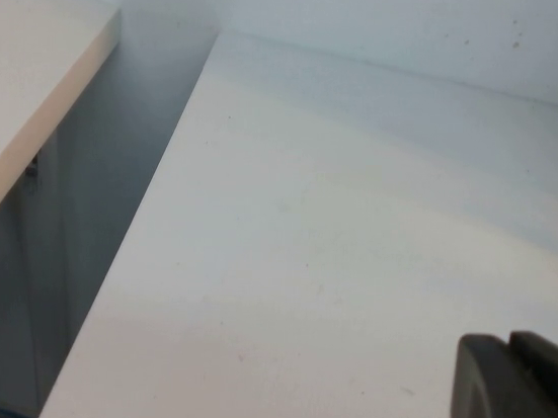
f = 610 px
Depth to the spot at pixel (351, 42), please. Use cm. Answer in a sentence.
Relative to the camera, the spot at pixel (351, 42) sits at a depth of 60.6 centimeters.
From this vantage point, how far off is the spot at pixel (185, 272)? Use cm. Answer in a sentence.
The camera is separated from the spot at pixel (185, 272) by 32.5 centimeters.
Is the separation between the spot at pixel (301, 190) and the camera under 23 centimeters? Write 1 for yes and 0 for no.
0
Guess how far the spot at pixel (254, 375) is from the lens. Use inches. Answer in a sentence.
Along the camera's viewing axis, the spot at pixel (254, 375) is 11.2 inches out.
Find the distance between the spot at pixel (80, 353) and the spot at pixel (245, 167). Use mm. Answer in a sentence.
The direct distance between the spot at pixel (80, 353) and the spot at pixel (245, 167) works out to 187 millimeters.
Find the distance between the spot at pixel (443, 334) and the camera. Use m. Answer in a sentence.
Looking through the camera, the spot at pixel (443, 334) is about 0.334 meters away.
